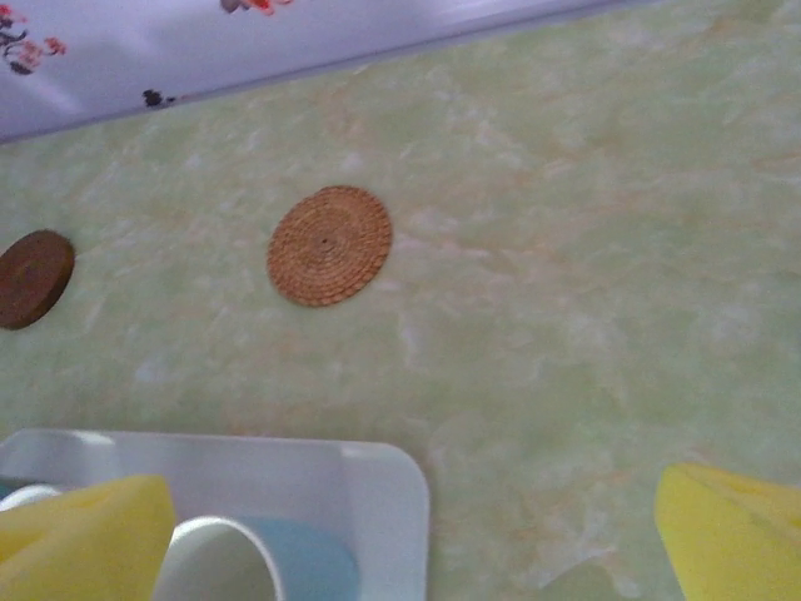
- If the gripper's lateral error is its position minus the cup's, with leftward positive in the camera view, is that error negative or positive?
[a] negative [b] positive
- [a]
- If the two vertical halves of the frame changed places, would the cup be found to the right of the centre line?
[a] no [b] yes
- [b]
